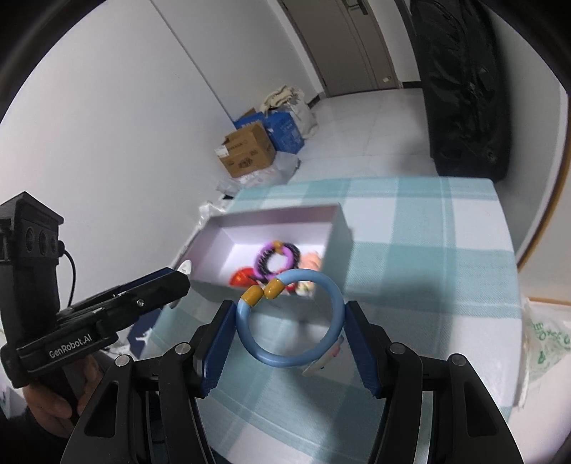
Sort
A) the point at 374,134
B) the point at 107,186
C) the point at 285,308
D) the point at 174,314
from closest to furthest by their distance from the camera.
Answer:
the point at 285,308 < the point at 174,314 < the point at 107,186 < the point at 374,134

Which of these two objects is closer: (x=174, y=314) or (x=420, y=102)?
(x=174, y=314)

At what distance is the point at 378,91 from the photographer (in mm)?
1715

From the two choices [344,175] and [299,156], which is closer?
[344,175]

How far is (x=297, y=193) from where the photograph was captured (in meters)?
0.347

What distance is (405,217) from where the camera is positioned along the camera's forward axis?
23.0cm

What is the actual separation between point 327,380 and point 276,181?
1.080 m

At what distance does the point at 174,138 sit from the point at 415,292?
1225mm

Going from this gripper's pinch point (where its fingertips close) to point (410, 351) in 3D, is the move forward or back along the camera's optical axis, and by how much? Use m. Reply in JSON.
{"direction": "back", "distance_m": 0.062}

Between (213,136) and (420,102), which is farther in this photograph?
(420,102)

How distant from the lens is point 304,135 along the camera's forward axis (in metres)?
1.454

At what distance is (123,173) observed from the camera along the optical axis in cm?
75.8

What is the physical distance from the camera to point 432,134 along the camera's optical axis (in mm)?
353

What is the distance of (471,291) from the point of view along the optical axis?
0.145 metres

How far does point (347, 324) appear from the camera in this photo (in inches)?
4.09

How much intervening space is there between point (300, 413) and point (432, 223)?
232mm

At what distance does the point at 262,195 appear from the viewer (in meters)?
0.385

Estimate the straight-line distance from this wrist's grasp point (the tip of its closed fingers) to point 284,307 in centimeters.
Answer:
5.5

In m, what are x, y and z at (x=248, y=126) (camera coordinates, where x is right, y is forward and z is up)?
(-0.245, 1.106, 0.695)

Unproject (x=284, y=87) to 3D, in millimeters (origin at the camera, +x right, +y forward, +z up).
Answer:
(-43, 1175, 1055)

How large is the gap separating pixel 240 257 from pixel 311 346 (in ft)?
0.544

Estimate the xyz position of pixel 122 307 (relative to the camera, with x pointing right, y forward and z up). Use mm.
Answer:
(-96, 95, -34)

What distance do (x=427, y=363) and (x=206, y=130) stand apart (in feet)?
4.511

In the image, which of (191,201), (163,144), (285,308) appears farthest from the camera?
(191,201)

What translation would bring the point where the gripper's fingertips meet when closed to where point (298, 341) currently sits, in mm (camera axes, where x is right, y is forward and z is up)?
(6, 65, -52)

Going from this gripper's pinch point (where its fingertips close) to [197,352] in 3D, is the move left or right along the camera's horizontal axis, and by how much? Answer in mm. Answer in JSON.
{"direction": "left", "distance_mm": 36}

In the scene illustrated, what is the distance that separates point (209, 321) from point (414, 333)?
9.08 inches
